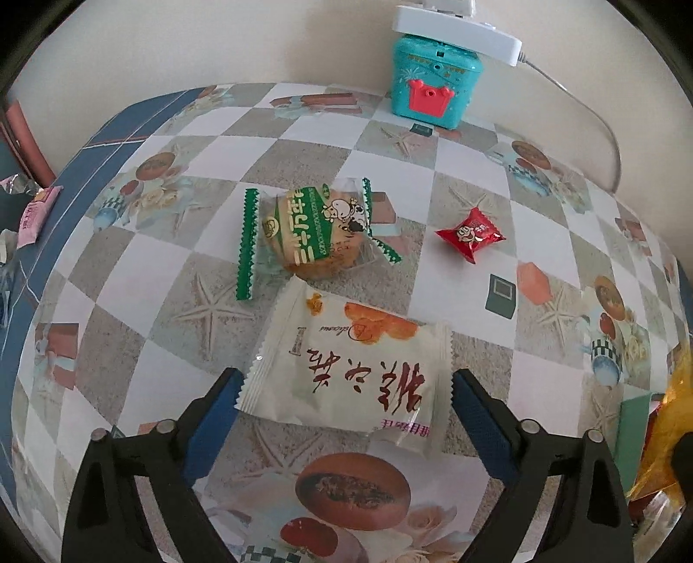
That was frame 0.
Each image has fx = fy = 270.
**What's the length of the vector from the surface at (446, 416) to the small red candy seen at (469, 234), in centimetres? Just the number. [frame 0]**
9.8

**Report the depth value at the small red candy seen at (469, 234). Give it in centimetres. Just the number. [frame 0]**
13.6

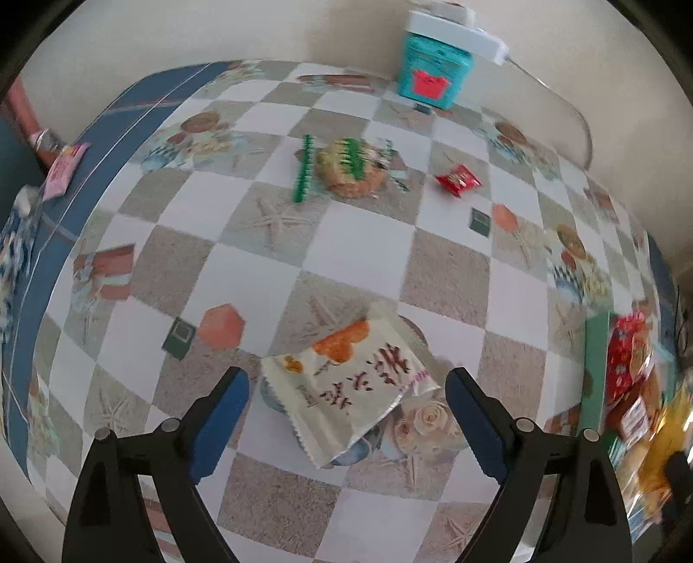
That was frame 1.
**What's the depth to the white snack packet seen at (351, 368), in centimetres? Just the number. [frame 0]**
10.2

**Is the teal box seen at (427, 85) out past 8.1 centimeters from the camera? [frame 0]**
yep

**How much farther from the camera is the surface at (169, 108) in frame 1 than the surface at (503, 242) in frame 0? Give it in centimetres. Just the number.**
7.7

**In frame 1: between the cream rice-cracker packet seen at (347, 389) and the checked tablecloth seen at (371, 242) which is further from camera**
checked tablecloth

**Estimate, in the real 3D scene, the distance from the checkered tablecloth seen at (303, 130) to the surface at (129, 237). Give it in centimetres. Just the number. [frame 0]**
17.4

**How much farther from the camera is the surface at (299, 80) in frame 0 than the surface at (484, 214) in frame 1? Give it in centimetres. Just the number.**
5.3

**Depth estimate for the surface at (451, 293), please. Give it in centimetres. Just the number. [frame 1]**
17.6

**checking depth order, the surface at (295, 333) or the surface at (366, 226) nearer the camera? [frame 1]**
surface at (295, 333)

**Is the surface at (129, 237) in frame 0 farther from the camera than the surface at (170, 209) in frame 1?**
nope

